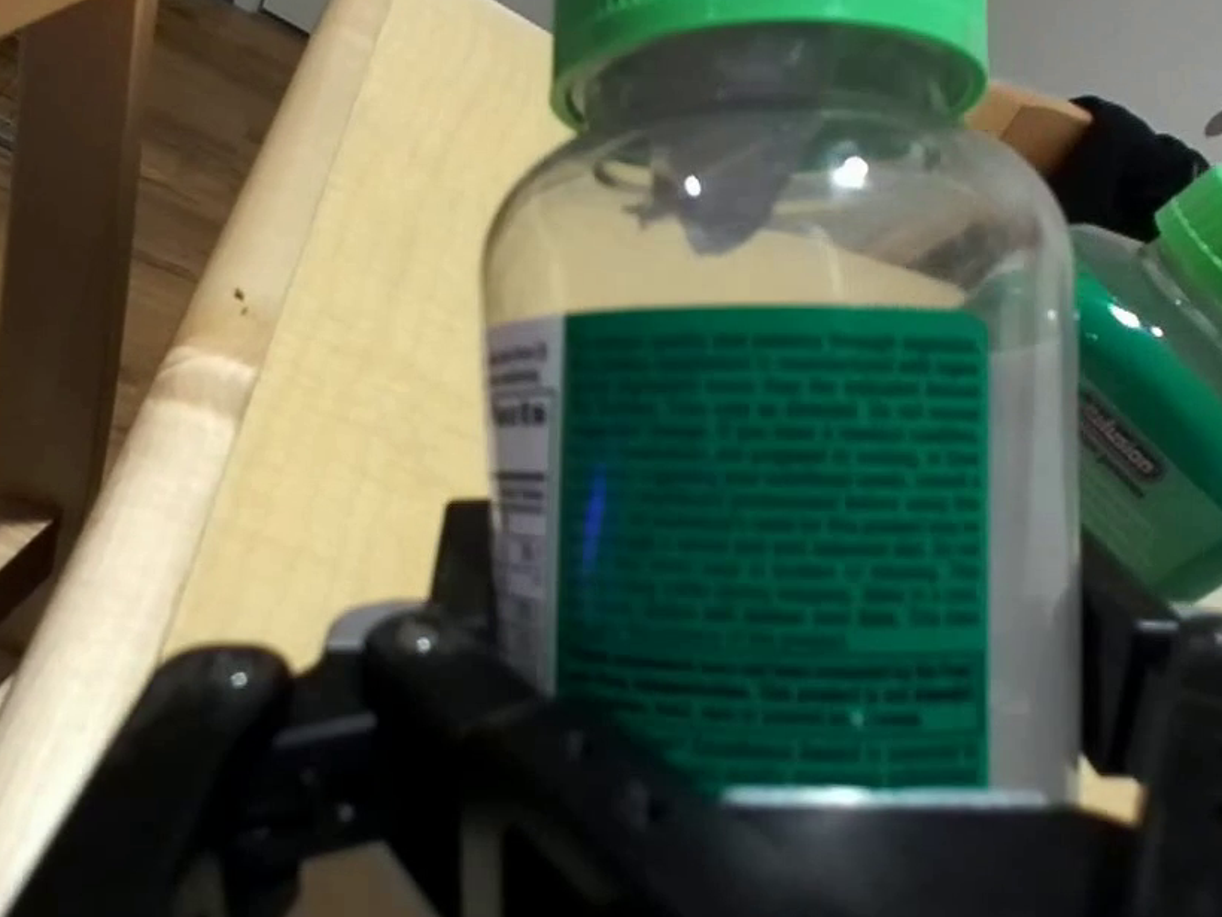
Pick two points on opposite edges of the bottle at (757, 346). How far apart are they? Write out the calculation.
Actual size ≈ 6.8 cm
Endpoints: (488, 350), (1074, 343)
Size in pixels = sqrt((1074 - 488)^2 + (350 - 343)^2) = 586 px
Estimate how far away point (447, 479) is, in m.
0.350
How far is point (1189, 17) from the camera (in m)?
1.442
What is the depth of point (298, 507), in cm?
31.1
